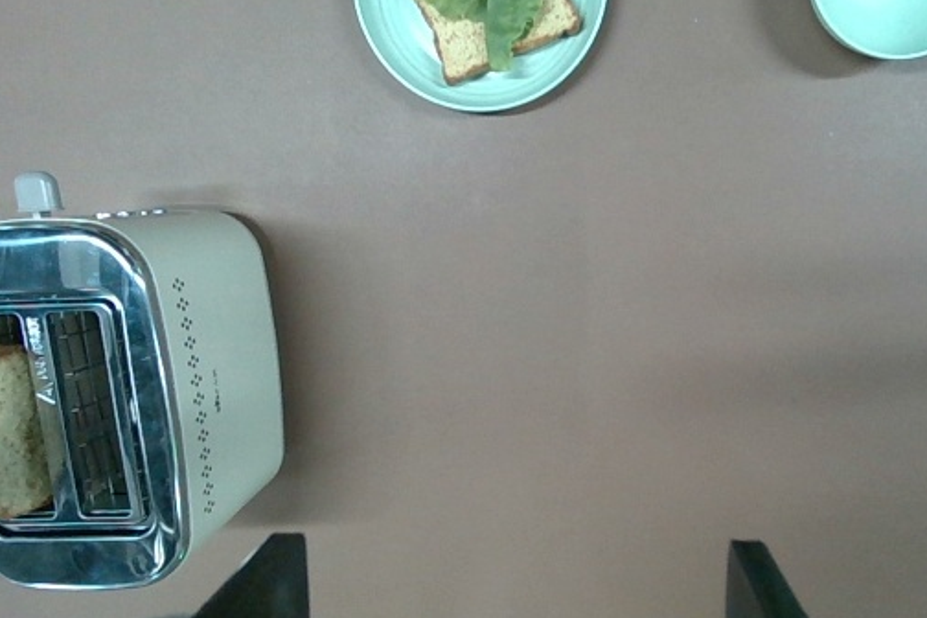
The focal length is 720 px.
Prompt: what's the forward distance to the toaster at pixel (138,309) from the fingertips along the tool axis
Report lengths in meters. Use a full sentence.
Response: Depth-wise, along the approach, the toaster at pixel (138,309) lies in front of the fingers by 0.286 meters.

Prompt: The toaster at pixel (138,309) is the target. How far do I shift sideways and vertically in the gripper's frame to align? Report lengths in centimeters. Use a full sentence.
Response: To line the gripper up with the toaster at pixel (138,309) in its own frame, it should move 25.7 centimeters to the left and 3.7 centimeters up.

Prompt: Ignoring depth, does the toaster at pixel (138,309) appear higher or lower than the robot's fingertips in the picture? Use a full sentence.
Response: In the picture, the toaster at pixel (138,309) appears higher than the robot's fingertips.

